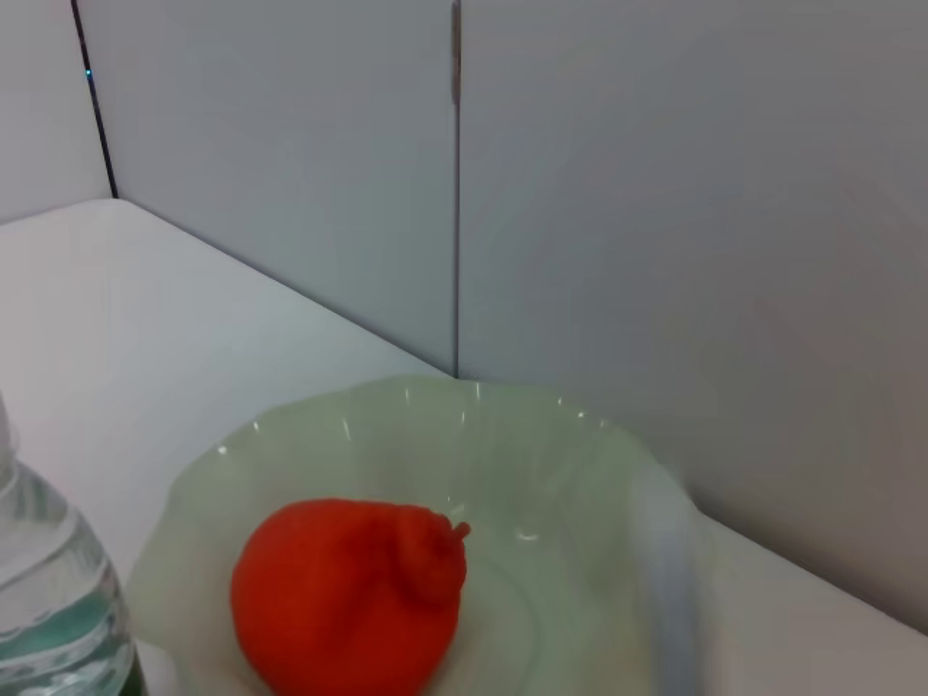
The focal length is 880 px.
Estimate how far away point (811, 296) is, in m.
0.354
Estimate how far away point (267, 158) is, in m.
0.587
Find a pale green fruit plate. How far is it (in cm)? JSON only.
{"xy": [564, 448], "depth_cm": 40.9}
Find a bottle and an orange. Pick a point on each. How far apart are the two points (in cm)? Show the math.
Bottle: at (44, 596), depth ≈ 22.3 cm
Orange: at (347, 596), depth ≈ 31.7 cm
Gap in the image plane ≈ 6.8 cm
Depth gap = 31.7 - 22.3 = 9.4 cm
Total distance = √(gap in the image plane² + depth gap²) = √(6.8² + 9.4²) = 11.6 cm
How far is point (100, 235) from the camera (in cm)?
69.9
